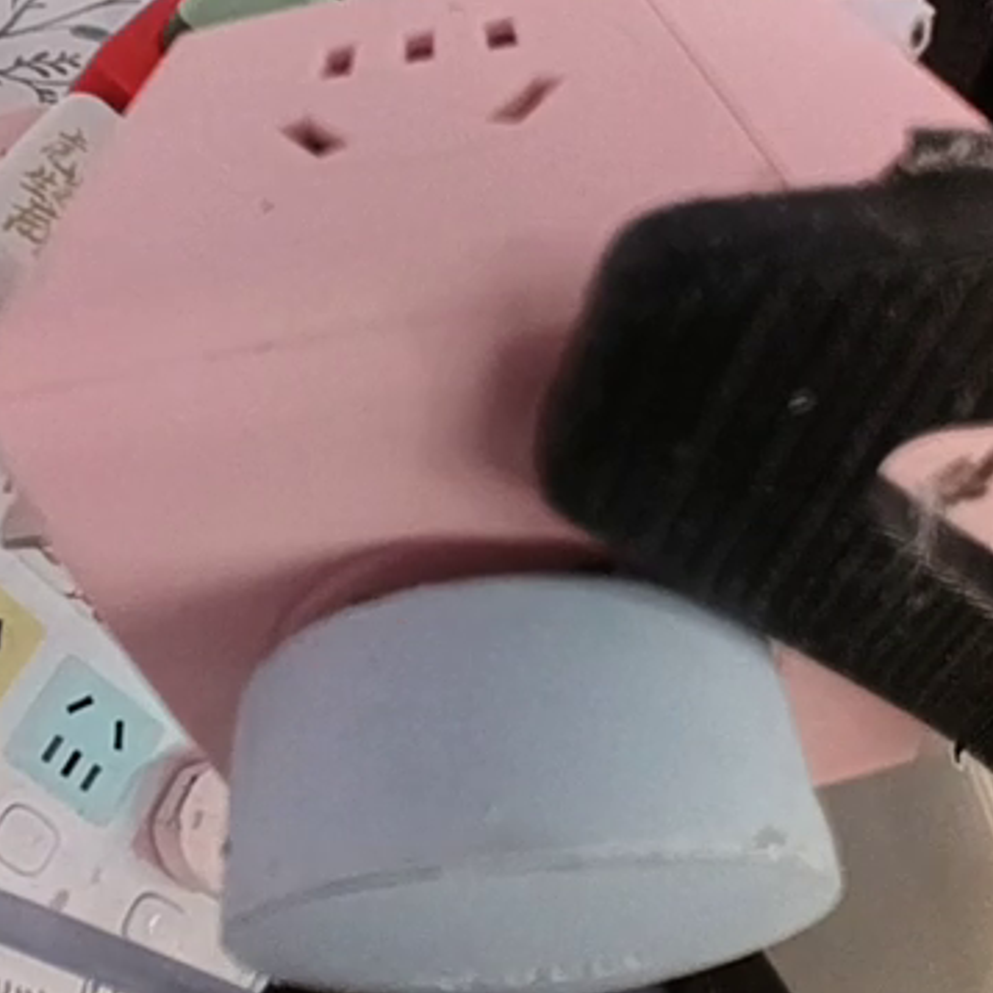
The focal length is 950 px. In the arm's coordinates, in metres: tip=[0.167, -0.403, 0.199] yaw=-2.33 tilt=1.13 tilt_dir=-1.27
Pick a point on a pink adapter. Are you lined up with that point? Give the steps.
Pink adapter: at (273, 356)
Spot straight below the gripper: (525, 916)
Offset right in the image: about -0.059 m
Offset up in the image: about 0.027 m
Image right, in the arm's axes = (cos(yaw), sin(yaw)) = (cos(-2.33), sin(-2.33)) = (-0.688, -0.725)
Image up, in the arm's axes = (-sin(yaw), cos(yaw)) = (0.725, -0.688)
Move = offset right * image right + offset up * image up = -0.059 * (-0.688, -0.725) + 0.027 * (0.725, -0.688) = (0.060, 0.024) m
Goal = tip + move = (0.167, -0.403) + (0.060, 0.024) = (0.227, -0.379) m
Distance to move = sqrt(0.060^2 + 0.024^2) = 0.065 m
Lined up (within 0.02 m)? 0.065 >= 0.02, so no
